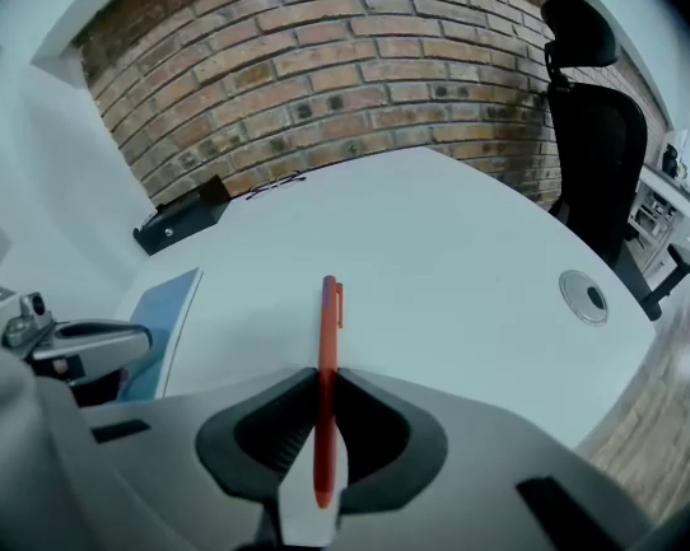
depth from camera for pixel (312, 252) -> Approximately 230 mm
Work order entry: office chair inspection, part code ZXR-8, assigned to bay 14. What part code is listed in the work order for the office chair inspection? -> The part code listed is ZXR-8.
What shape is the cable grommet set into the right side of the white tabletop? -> The grommet is round.
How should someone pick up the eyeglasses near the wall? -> Gently, by the frame, without touching the lenses.
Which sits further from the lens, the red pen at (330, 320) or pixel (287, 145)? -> Pixel (287, 145)
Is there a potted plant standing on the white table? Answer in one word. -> No
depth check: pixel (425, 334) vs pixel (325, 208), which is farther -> Pixel (325, 208)
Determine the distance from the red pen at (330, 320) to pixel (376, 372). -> Approximately 51 mm
